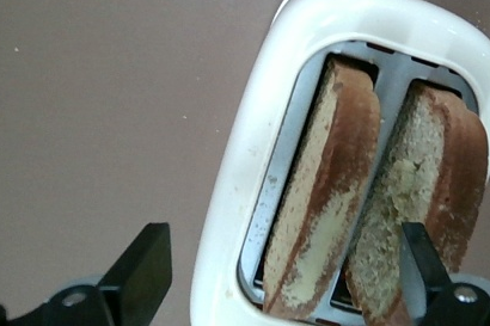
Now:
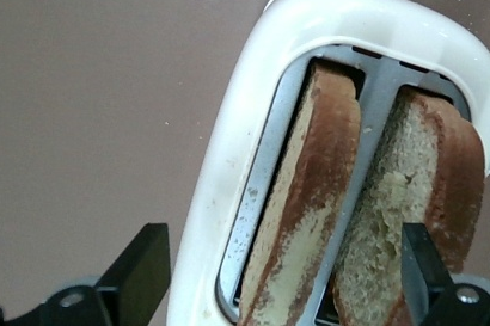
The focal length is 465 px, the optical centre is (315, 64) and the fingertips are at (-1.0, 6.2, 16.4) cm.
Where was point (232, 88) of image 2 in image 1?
[252, 82]
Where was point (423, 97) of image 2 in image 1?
[431, 90]
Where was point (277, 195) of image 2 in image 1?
[301, 181]
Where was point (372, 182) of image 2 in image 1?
[383, 170]
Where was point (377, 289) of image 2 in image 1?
[387, 268]
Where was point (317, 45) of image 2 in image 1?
[333, 42]
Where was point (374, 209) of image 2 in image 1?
[385, 196]
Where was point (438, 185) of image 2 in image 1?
[444, 170]
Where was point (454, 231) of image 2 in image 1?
[459, 212]
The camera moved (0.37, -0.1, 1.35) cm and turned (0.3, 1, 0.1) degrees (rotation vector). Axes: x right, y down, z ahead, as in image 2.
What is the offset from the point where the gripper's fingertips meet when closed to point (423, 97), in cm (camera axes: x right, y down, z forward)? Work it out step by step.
Match in image 1: (431, 90)
Lens distortion: small
With the camera's turn undone = (431, 90) rotated by (-0.3, -1, -0.1) degrees = (422, 92)
Shift in y = 92 - 97 = -5 px, too small to triangulate
Depth ≈ 19.5 cm
Right of the camera = (x - centre x) · depth / focal length = (423 - 315) · 19.5 / 465 = 4.5 cm
Down from the camera = (y - centre y) · depth / focal length = (97 - 64) · 19.5 / 465 = 1.4 cm
Offset = (right, down, depth) - fingertips = (4.5, 1.4, 19.5) - (-1.0, 6.2, 16.4) = (5.5, -4.8, 3.1) cm
Between the fingers? no
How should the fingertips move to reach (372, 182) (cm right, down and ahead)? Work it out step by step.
Match in image 1: (383, 170)
Lens distortion: small, but the point shifts too little to triangulate reliably
Depth ≈ 21.2 cm
Right of the camera = (x - centre x) · depth / focal length = (372 - 315) · 21.2 / 465 = 2.6 cm
Down from the camera = (y - centre y) · depth / focal length = (182 - 64) · 21.2 / 465 = 5.4 cm
Offset = (right, down, depth) - fingertips = (2.6, 5.4, 21.2) - (-1.0, 6.2, 16.4) = (3.6, -0.8, 4.8) cm
Between the fingers? no
